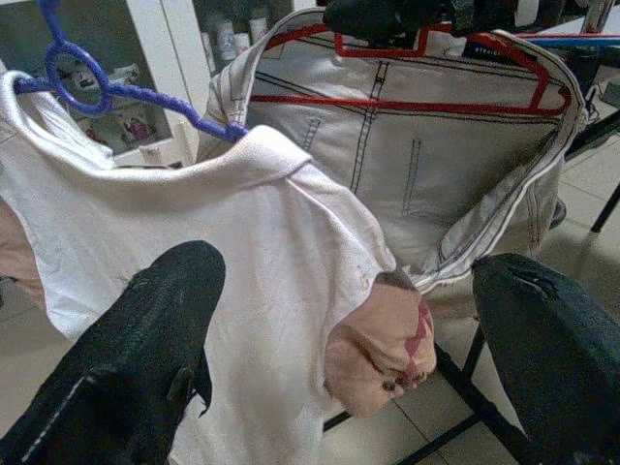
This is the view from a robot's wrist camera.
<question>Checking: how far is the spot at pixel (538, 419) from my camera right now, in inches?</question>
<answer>~2.9 inches</answer>
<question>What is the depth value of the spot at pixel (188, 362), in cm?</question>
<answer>~7.7 centimetres</answer>
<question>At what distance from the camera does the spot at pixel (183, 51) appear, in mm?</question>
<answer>~834 millimetres</answer>
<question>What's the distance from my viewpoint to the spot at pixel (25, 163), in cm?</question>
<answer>~26.4 centimetres</answer>
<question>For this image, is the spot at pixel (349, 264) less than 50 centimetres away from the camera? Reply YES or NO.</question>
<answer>YES</answer>
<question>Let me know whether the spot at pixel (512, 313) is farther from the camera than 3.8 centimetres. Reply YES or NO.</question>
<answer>YES</answer>
